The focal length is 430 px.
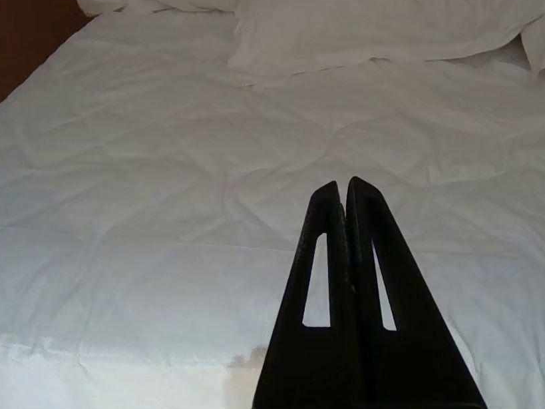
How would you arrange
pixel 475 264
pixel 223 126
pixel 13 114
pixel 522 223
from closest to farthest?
pixel 475 264 → pixel 522 223 → pixel 223 126 → pixel 13 114

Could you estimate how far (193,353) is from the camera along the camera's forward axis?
495 mm

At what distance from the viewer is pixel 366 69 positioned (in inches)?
35.51

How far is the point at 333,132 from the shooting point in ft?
2.45

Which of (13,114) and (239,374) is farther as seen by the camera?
(13,114)

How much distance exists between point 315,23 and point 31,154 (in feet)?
1.93

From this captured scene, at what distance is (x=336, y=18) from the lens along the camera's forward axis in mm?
901

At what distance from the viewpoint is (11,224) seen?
0.64 m

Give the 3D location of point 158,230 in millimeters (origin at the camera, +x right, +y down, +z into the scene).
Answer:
(-157, 36, 608)

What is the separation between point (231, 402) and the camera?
51.1cm

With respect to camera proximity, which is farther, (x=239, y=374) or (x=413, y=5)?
(x=413, y=5)

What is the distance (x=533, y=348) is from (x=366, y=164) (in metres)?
0.34

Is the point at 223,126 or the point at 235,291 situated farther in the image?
the point at 223,126

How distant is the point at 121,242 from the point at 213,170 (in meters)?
0.18

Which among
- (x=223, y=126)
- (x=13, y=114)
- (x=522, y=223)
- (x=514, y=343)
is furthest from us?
(x=13, y=114)

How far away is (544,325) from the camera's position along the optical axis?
0.46 metres

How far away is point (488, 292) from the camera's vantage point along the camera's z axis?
1.598 feet

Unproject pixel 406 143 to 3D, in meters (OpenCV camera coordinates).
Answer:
(0.221, -0.100, 0.708)

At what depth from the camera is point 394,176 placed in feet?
2.13

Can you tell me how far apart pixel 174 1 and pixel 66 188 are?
688 millimetres

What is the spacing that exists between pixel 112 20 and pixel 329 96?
676 millimetres

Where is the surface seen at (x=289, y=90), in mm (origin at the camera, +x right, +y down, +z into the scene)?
(34, -223, 864)

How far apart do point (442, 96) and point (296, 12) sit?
1.146 ft
